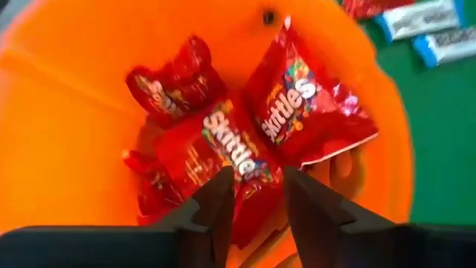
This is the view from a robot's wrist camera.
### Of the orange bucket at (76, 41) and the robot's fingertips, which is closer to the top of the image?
The orange bucket at (76, 41).

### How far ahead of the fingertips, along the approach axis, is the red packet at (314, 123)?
1.1 in.

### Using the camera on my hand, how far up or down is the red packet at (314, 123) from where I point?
0.7 in up.

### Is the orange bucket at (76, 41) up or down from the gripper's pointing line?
Up.

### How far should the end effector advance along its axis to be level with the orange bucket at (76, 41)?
1.3 in.

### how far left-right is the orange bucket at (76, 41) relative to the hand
3.6 in left.

